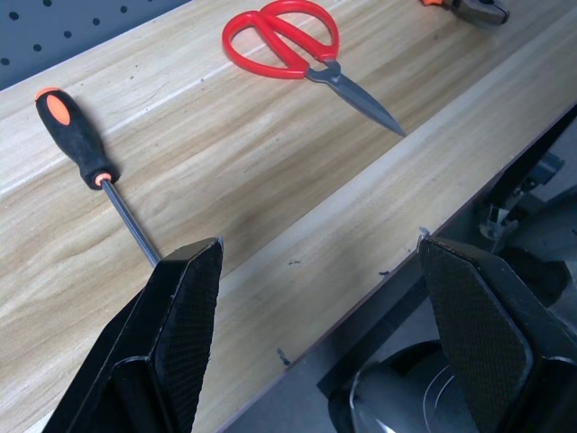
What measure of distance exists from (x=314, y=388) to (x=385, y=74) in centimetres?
71.0

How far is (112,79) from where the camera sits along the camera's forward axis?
0.860 feet

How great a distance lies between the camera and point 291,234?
8.18 inches

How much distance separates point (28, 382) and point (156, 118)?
0.557 feet

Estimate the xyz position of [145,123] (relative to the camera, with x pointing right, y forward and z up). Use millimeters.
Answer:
(-97, 243, 66)

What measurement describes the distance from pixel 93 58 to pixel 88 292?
195mm

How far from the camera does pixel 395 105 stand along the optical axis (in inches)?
9.88

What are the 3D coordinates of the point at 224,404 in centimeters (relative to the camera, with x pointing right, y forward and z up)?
(-3.0, 16.7, -8.8)

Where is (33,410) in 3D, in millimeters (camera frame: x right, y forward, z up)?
(-116, 162, -88)

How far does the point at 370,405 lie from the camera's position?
36.2 cm

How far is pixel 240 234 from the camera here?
20.8 cm

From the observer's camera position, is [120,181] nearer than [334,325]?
No

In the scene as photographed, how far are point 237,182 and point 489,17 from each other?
0.738 feet

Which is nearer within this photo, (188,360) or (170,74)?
(188,360)

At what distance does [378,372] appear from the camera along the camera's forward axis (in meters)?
0.372

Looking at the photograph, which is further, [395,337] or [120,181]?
[395,337]

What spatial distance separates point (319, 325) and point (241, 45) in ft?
0.728

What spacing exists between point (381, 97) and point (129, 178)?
0.593 ft

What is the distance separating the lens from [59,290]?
0.623ft

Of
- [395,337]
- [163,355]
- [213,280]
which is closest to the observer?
[163,355]

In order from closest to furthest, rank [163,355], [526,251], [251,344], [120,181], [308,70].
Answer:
[163,355] < [251,344] < [120,181] < [308,70] < [526,251]

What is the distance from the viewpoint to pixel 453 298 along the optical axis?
83 mm

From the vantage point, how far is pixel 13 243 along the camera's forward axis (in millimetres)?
202
